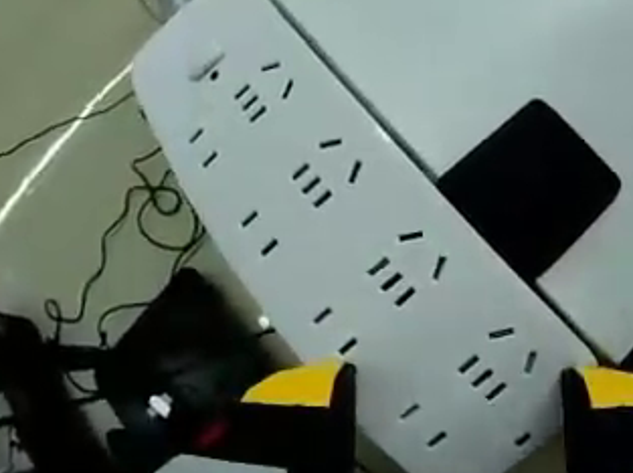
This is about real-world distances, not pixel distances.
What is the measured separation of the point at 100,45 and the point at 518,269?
5.006 feet

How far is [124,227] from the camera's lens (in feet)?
3.480

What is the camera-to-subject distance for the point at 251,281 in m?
0.148

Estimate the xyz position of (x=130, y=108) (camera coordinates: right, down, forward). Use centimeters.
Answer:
(-56.7, -33.5, 112.3)

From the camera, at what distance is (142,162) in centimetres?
107.5

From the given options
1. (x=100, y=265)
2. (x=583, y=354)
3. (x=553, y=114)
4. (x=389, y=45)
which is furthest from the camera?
(x=100, y=265)

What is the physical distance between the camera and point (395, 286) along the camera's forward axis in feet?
0.433

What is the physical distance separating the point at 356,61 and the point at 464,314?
0.107m

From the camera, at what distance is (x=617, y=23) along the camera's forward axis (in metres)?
0.136

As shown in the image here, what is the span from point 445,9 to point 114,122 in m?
1.201

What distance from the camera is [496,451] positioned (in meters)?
0.117

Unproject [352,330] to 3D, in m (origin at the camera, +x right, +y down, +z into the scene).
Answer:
(0.011, 0.030, 0.135)

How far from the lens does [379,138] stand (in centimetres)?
13.9

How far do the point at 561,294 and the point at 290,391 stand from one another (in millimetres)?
98

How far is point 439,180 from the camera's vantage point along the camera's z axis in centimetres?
14.5

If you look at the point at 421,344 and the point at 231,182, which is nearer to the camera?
the point at 421,344

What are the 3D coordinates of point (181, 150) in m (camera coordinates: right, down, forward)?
(-0.056, -0.032, 0.164)

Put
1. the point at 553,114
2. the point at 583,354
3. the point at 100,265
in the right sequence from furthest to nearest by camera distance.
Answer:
the point at 100,265, the point at 553,114, the point at 583,354

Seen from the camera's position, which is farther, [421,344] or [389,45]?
[389,45]

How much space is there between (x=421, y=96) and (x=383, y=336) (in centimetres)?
9.1

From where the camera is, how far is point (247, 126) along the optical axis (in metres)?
0.155

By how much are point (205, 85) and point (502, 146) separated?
0.396 feet

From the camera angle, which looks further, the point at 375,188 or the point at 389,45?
the point at 389,45
